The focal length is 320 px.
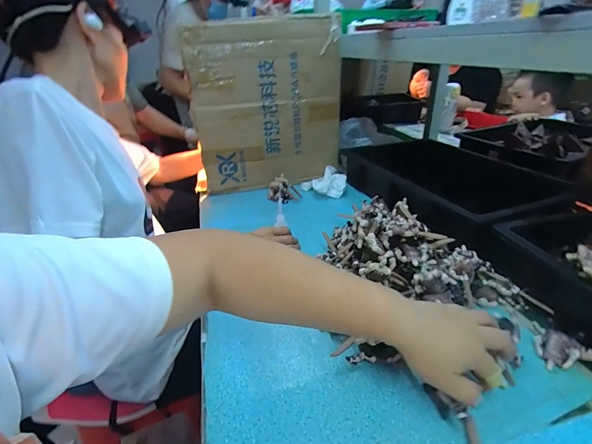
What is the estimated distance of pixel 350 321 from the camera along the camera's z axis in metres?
0.313

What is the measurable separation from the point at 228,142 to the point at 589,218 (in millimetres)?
765

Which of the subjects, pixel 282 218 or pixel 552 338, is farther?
pixel 282 218

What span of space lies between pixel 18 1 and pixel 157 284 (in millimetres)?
599

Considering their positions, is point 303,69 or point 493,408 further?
point 303,69

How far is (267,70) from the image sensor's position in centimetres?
74.3

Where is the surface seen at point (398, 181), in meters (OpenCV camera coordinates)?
(0.224, -0.088, 0.696)

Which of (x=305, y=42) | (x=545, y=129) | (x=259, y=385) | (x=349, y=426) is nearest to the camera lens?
(x=349, y=426)

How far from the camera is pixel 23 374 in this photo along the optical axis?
0.186 m

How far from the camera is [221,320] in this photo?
46.6 cm

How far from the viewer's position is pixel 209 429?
1.106 feet

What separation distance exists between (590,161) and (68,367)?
36.57 inches

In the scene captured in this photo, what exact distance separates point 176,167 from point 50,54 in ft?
1.288

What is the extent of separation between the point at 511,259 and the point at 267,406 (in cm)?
49.5

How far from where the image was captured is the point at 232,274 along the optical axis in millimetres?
317

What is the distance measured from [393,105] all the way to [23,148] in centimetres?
142.0

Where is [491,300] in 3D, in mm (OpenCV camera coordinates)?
(283, 113, 461)

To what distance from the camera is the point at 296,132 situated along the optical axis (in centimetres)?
82.6

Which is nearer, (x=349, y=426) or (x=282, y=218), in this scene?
(x=349, y=426)

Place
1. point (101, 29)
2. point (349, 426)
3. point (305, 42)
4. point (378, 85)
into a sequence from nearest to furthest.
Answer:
1. point (349, 426)
2. point (101, 29)
3. point (305, 42)
4. point (378, 85)

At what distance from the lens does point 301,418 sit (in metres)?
0.341

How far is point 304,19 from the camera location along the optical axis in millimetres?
732

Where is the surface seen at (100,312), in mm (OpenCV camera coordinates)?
(-135, 63, 221)
